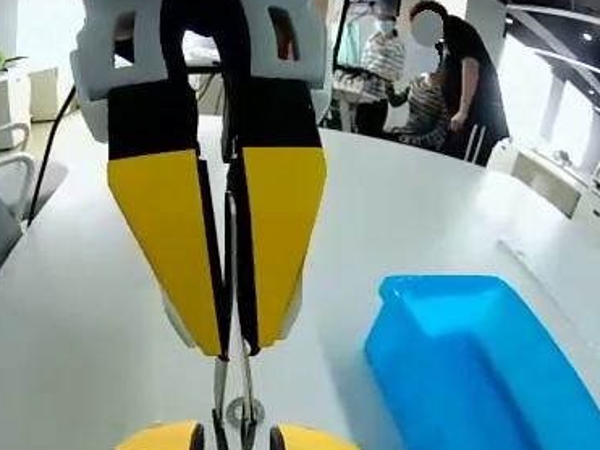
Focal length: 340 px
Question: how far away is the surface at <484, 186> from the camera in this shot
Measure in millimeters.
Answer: 706

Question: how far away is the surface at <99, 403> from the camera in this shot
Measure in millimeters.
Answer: 129

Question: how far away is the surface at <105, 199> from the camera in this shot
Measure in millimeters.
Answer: 304

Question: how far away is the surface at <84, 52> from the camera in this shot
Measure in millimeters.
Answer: 74

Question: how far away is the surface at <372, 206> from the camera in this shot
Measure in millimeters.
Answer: 421

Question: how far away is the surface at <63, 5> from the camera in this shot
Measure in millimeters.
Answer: 2801

